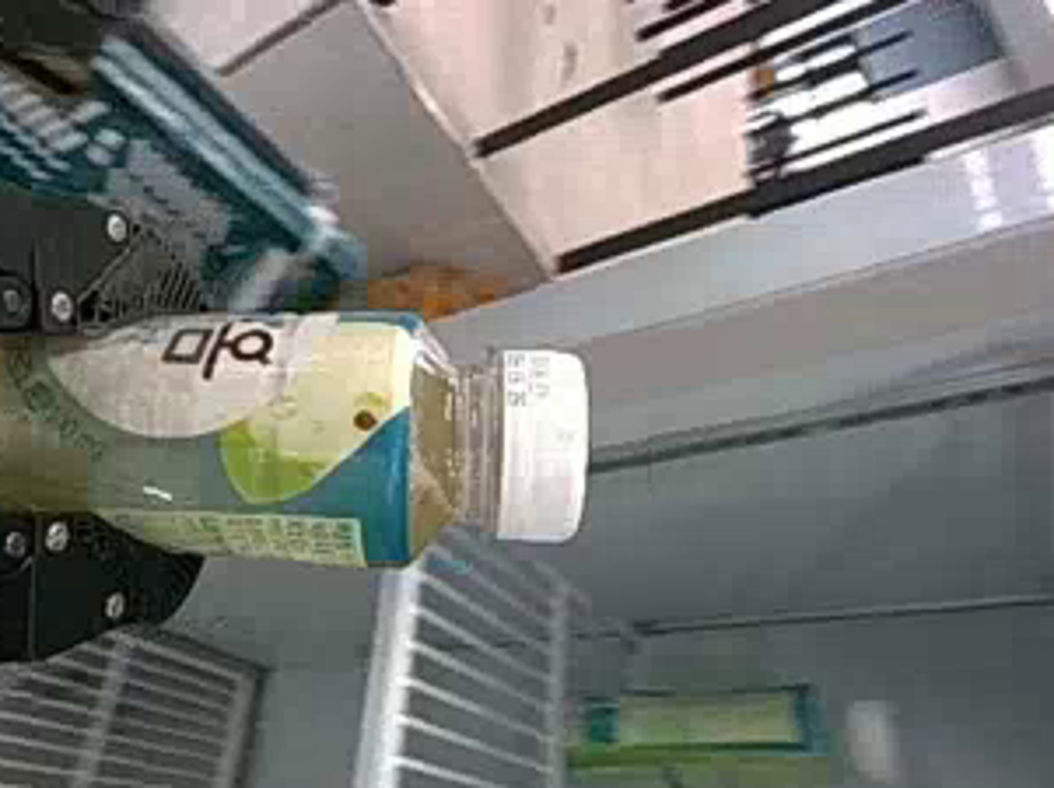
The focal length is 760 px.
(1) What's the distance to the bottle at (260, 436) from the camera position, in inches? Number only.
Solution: 5.7
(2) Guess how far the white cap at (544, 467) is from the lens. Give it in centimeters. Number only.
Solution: 14.7
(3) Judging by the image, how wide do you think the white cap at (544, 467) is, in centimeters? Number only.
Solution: 1.7
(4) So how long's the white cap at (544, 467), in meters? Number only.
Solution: 0.038
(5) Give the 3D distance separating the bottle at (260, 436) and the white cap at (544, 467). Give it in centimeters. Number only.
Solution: 5.4
